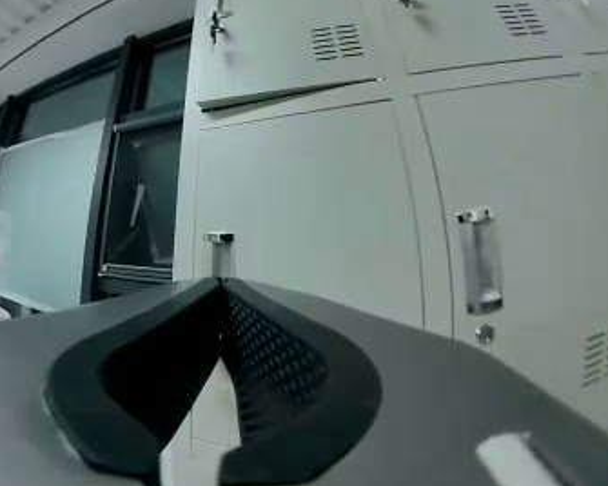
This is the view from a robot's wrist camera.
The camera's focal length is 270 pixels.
### Check whether the distance from the camera to point <421, 35> exceeds 20 in. (yes/no)
No

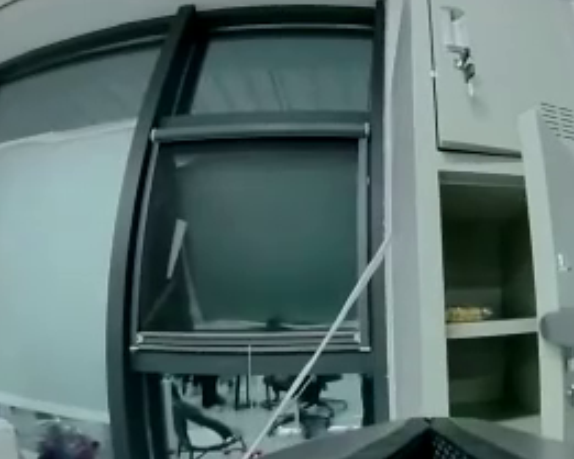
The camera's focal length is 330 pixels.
### Check whether the distance from the camera to point <511, 350> exceeds 55 in. (yes/no)
No

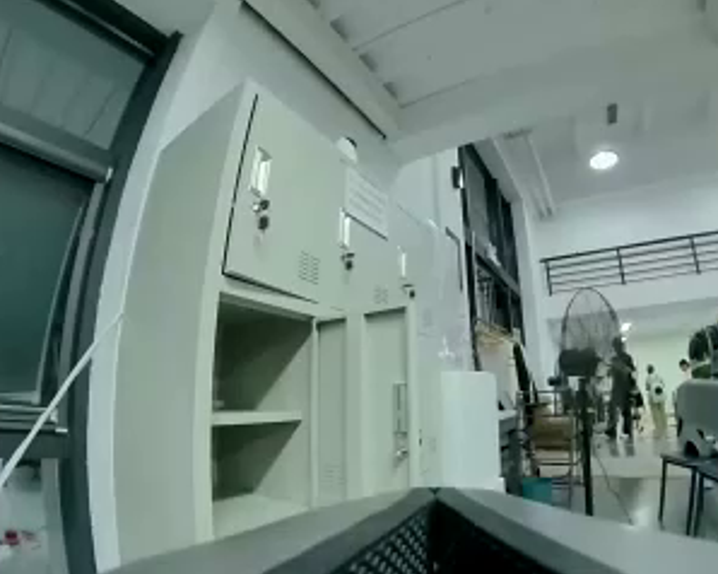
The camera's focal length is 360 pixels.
### Check whether the distance from the camera to point <357, 454> exceeds 10 in. (yes/no)
Yes

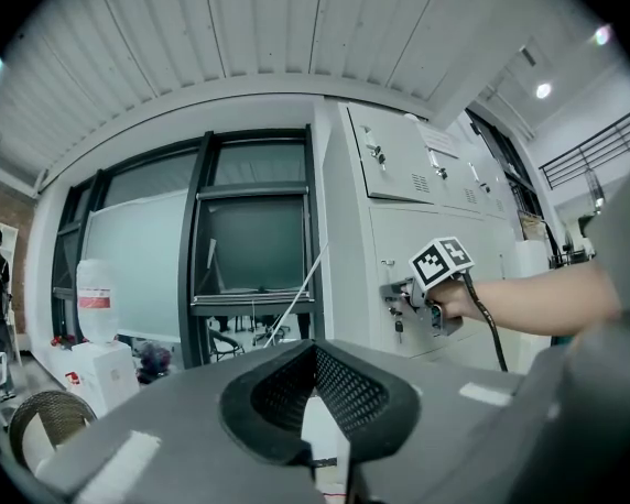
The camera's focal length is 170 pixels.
### Check whether the distance from the camera to point <304, 209> exceeds 28 in. (yes/no)
Yes

